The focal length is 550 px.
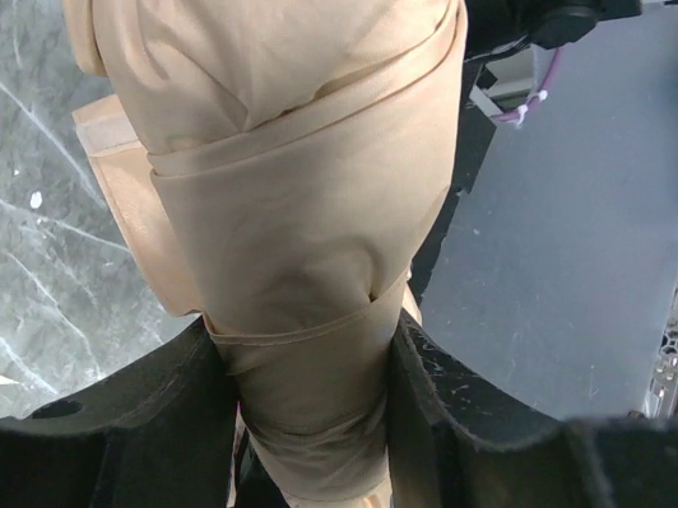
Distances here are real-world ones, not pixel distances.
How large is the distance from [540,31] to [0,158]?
31.1 cm

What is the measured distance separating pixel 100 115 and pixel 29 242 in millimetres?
186

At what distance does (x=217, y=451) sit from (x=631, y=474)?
0.270 ft

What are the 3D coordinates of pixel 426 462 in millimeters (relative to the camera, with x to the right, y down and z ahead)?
(10, 24, 65)

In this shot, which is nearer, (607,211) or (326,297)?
(326,297)

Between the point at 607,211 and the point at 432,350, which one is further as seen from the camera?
the point at 607,211

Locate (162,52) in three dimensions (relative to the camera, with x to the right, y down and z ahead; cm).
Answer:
(-2.3, -2.6, 7.0)

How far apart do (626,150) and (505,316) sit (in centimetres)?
25.3

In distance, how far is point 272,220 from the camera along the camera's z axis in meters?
0.081

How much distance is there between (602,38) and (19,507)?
0.623 m

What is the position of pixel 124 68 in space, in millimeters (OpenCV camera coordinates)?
(-28, -25, 72)

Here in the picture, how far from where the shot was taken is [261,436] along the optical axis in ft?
0.394

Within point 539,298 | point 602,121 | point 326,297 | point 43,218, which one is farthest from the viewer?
point 602,121

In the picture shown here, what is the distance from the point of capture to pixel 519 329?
487mm

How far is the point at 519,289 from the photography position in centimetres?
48.5

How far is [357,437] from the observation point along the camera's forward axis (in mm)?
119

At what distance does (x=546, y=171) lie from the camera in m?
0.500

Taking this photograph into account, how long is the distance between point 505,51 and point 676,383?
19.79 inches

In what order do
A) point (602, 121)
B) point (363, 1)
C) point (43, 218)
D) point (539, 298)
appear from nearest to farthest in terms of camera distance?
point (363, 1)
point (43, 218)
point (539, 298)
point (602, 121)

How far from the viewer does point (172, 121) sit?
0.074 m

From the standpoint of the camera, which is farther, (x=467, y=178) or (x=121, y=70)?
(x=467, y=178)

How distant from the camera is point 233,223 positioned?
0.268 feet

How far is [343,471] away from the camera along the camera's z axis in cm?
12.3
